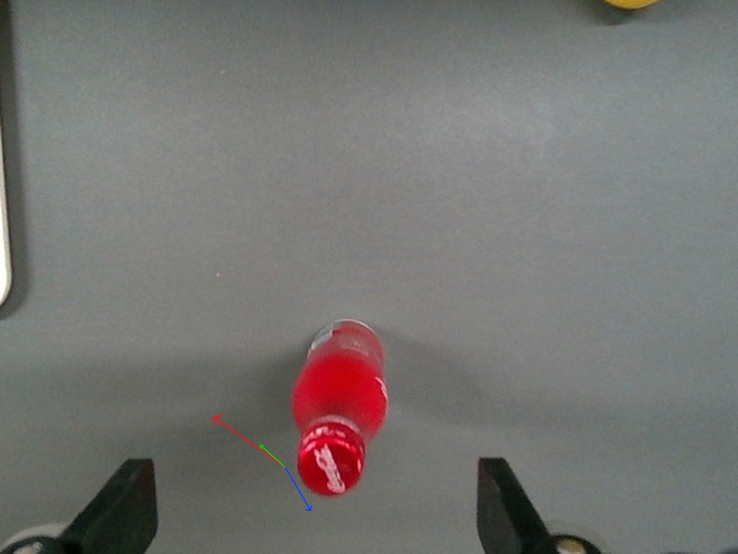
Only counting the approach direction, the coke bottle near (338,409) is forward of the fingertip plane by 9.6 cm.
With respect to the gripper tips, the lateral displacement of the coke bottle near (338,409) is 0.7 cm right.
